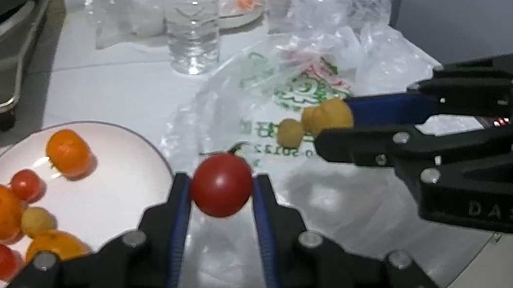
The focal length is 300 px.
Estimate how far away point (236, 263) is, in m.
0.184
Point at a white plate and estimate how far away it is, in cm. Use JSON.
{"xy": [99, 206], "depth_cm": 21.1}
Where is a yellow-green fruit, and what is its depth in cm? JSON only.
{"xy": [290, 134], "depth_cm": 26.0}
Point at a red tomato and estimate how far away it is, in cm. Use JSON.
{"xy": [222, 184], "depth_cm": 11.3}
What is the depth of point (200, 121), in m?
0.226
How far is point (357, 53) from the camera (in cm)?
32.8
